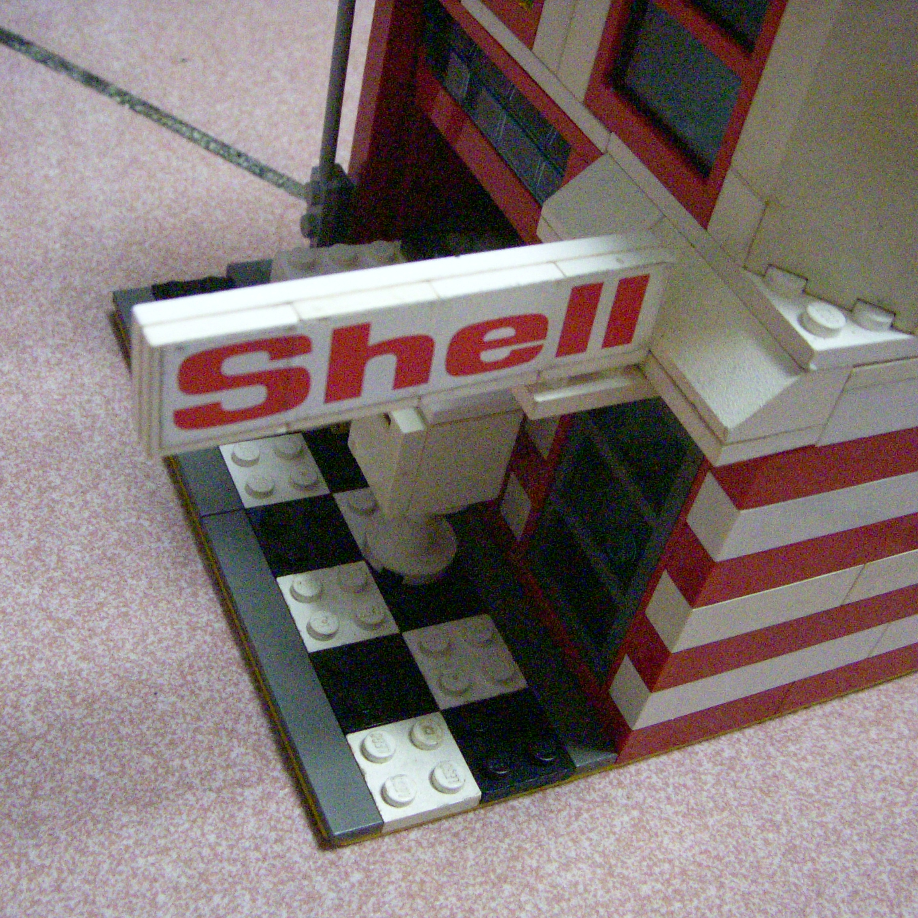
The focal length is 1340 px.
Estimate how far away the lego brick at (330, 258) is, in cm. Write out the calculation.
Edges: (271, 267), (400, 248)
Real size ≈ 2.4 cm
Size in pixels = √((400 − 271)² + (267 − 248)²) = 130 px
Distance = focal length × real size ÷ size in pixels = 1340 × 2.4 ÷ 130 = 24.7 cm
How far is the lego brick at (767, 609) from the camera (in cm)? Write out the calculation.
Edges: (646, 606), (843, 602)
Real size ≈ 2.8 cm
Size in pixels = √((843 − 646)² + (606 − 602)²) = 197 px
Distance = focal length × real size ÷ size in pixels = 1340 × 2.8 ÷ 197 = 19.0 cm
